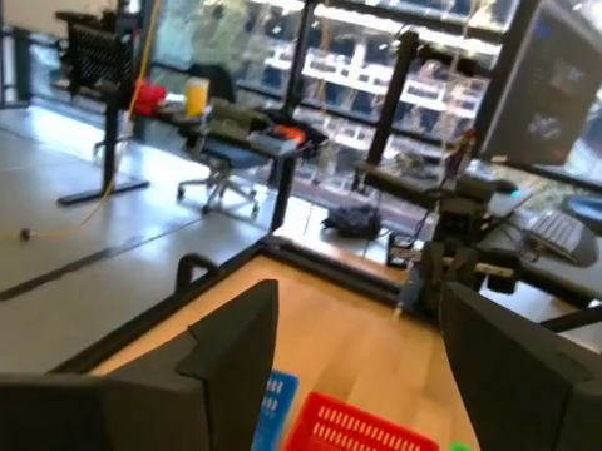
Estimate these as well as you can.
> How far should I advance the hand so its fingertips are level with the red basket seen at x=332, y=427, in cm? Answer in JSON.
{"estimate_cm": 24.9}
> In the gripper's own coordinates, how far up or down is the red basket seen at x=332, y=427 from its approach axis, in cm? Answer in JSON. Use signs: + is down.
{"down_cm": 30.4}
